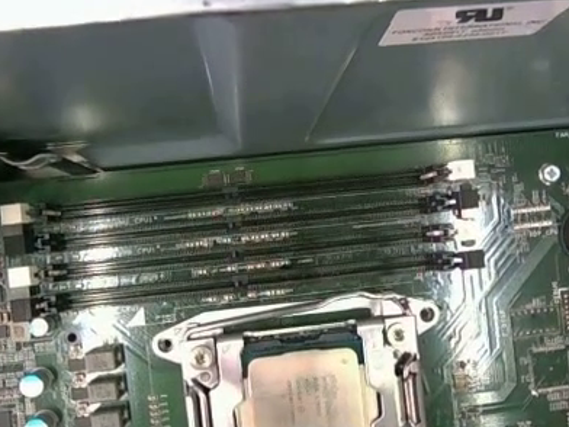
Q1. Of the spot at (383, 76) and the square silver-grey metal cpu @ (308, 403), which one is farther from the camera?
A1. The square silver-grey metal cpu @ (308, 403)

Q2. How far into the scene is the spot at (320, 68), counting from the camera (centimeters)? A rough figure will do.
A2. 12 cm

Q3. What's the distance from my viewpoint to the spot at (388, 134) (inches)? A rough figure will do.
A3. 8 in

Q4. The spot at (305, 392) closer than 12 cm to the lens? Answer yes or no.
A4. No

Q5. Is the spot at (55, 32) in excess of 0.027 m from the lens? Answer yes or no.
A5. Yes

